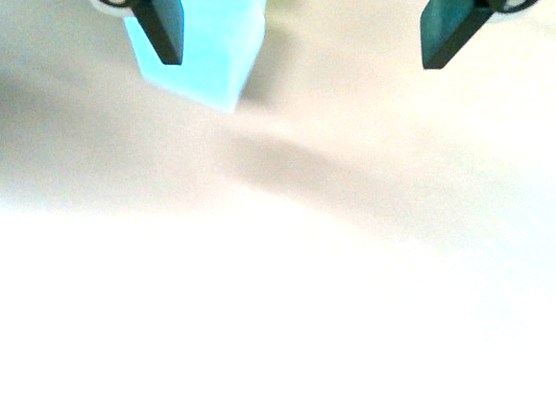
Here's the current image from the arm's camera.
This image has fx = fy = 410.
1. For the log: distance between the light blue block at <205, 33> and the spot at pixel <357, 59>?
12.5 centimeters.
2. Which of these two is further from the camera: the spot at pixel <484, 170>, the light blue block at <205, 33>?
The spot at pixel <484, 170>.
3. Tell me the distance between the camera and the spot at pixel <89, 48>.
24.6 centimeters.
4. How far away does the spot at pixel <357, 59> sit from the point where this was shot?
27.4 centimeters.
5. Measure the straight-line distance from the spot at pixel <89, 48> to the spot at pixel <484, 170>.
26.4 centimeters.
